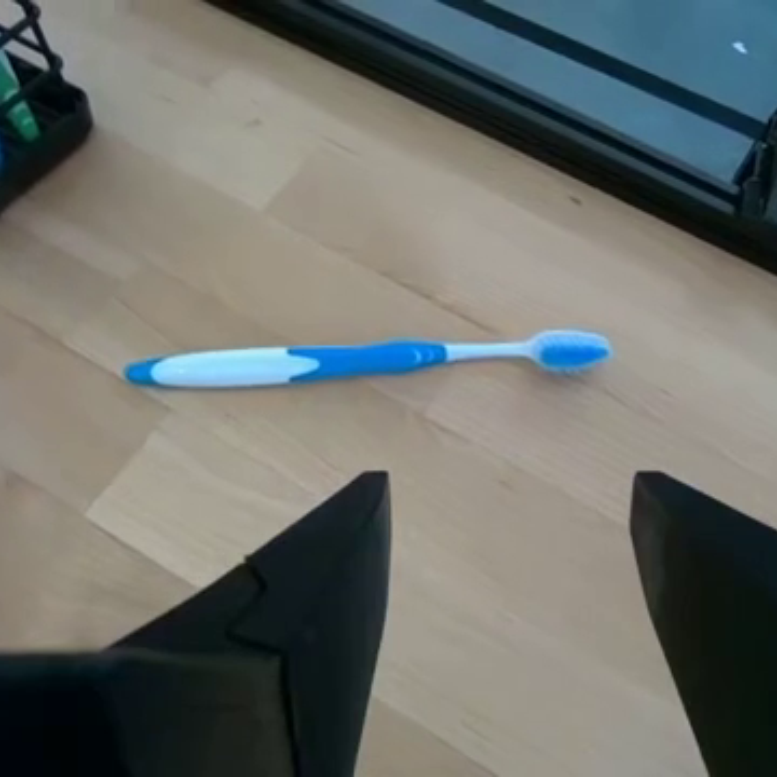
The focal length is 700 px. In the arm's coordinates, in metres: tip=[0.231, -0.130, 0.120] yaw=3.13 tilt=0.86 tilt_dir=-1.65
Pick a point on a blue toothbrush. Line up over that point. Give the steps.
Blue toothbrush: pixel (359, 361)
Going straight down, the gripper lands at: (450, 638)
Offset right in the picture: about -0.036 m
Offset up in the picture: about 0.098 m
Picture right, in the arm's axes = (cos(yaw), sin(yaw)) = (cos(3.13), sin(3.13)) = (-1.000, 0.012)
Picture up, in the arm's axes = (-sin(yaw), cos(yaw)) = (-0.012, -1.000)
Move = offset right * picture right + offset up * picture up = -0.036 * (-1.000, 0.012) + 0.098 * (-0.012, -1.000) = (0.035, -0.098) m
New position = tip + move = (0.231, -0.130) + (0.035, -0.098) = (0.266, -0.228) m
Length of the move = sqrt(0.035^2 + (-0.098)^2) = 0.104 m
Lined up already (within 0.02 m)? 0.104 >= 0.02, so no
